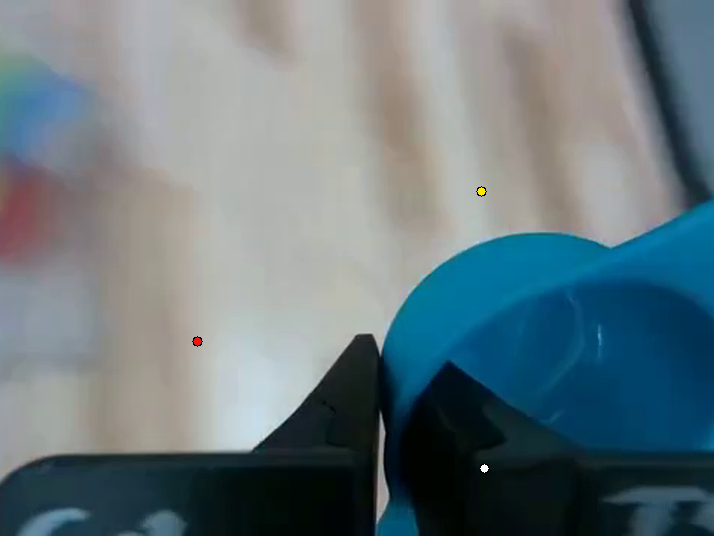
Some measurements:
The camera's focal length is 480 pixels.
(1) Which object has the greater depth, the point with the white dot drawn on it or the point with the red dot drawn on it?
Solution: the point with the red dot drawn on it
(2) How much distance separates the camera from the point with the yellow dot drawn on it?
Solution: 313 mm
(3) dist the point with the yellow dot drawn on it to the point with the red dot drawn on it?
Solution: 208 mm
